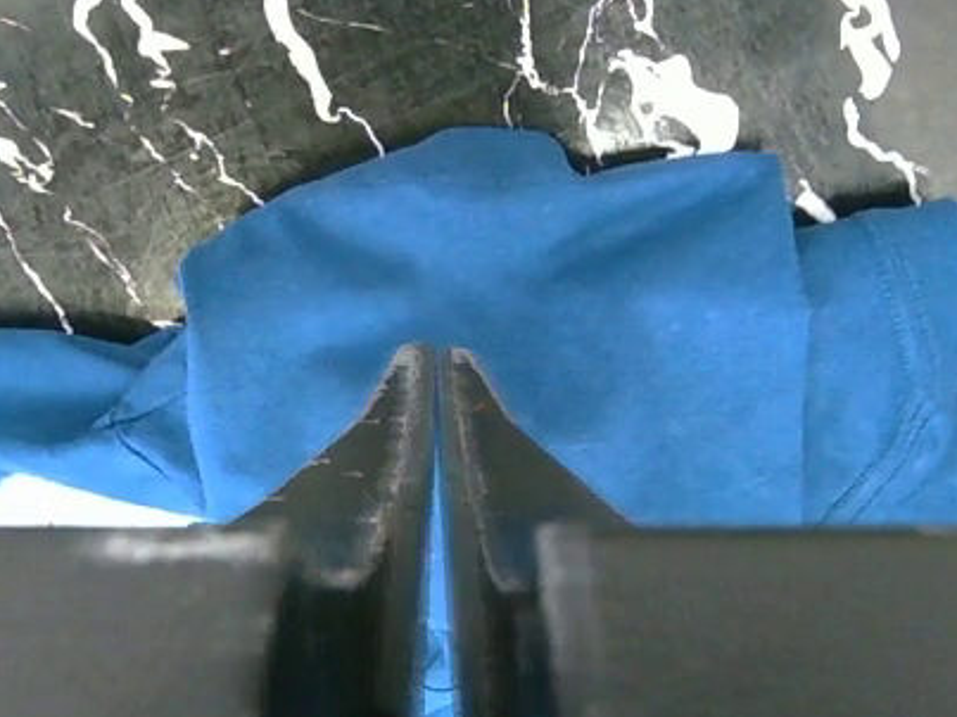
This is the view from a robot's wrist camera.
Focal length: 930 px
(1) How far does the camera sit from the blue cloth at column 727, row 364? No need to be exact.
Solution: About 23 centimeters
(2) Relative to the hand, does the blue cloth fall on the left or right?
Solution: Right
